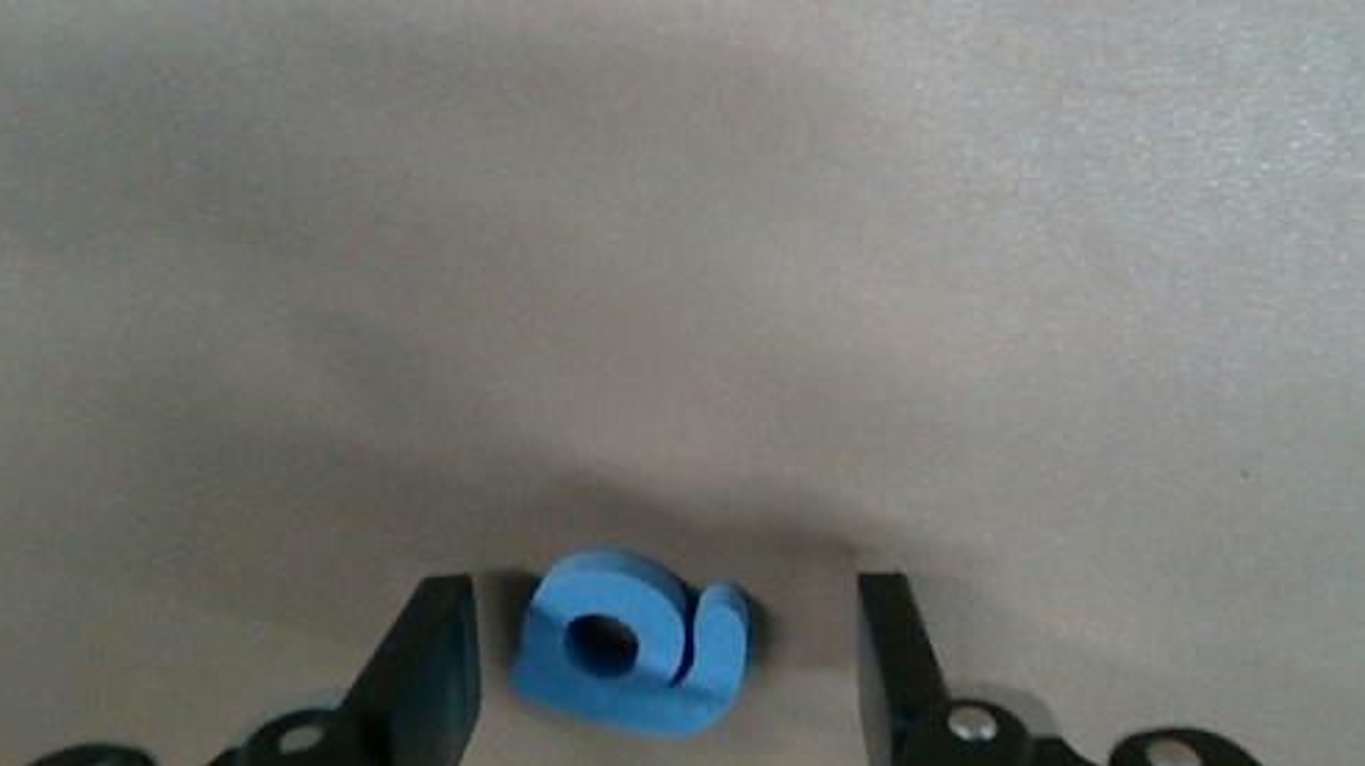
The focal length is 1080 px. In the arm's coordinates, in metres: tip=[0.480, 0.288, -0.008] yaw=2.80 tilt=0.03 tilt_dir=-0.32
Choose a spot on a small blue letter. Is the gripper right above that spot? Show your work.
Small blue letter: pixel (631, 648)
Spot straight below the gripper: (665, 617)
Error right in the image ~ -0.004 m
Error up in the image ~ -0.003 m
Image right, in the arm's axes = (cos(yaw), sin(yaw)) = (cos(2.80), sin(2.80)) = (-0.942, 0.335)
Image up, in the arm's axes = (-sin(yaw), cos(yaw)) = (-0.335, -0.942)
Move = error right * image right + error up * image up = -0.004 * (-0.942, 0.335) + (-0.003) * (-0.335, -0.942) = (0.005, 0.001) m
Target = tip + move = (0.480, 0.288) + (0.005, 0.001) = (0.485, 0.289) m
Distance to move = sqrt(0.005**2 + 0.001**2) = 0.005 m
Lined up (within 0.02 m)? 0.005 < 0.02, so yes
